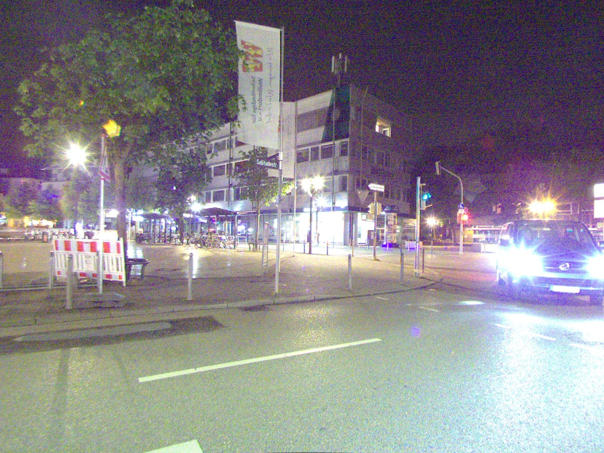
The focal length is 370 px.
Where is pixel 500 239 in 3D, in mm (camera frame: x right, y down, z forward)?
(5142, 314, 9505)

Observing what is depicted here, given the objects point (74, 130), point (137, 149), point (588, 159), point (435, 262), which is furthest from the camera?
point (588, 159)

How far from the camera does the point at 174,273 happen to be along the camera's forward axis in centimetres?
1067

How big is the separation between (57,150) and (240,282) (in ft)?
17.0

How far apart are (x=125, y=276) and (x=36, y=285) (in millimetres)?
1778

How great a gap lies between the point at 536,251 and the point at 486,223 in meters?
50.2

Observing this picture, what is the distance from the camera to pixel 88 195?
54.0 m

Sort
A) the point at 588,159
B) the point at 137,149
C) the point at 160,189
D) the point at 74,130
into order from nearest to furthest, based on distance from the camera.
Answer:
the point at 74,130
the point at 137,149
the point at 160,189
the point at 588,159

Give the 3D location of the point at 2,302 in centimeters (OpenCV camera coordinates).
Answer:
(-528, 129, 667)

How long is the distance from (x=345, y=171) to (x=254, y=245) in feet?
60.3

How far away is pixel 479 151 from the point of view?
6917 centimetres

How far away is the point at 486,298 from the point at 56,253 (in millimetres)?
10342

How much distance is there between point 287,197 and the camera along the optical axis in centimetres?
4317

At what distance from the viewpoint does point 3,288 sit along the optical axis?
7819mm

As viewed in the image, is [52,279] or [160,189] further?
[160,189]

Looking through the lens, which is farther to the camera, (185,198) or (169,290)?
(185,198)

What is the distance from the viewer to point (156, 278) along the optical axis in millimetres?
9698

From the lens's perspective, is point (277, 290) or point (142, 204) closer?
point (277, 290)

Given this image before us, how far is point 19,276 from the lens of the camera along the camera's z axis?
31.9 feet

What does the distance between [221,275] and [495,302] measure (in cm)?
729

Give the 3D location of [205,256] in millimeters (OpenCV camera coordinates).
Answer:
(-4332, 1317, 16811)

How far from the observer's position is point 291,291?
8.44m

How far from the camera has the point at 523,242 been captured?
891cm
